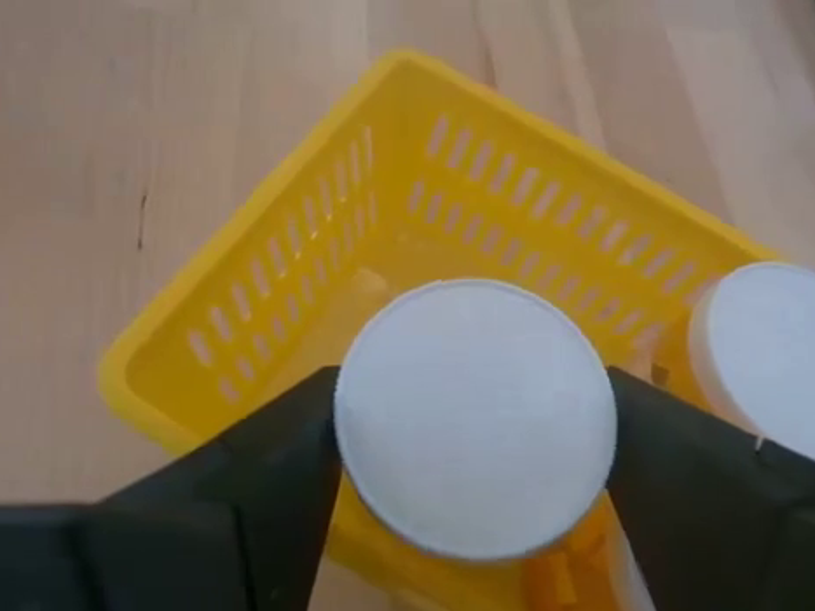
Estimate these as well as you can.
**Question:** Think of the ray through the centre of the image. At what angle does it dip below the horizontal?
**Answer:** 63°

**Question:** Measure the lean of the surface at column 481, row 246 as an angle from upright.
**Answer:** 8°

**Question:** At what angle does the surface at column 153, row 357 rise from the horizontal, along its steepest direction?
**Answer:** 78°

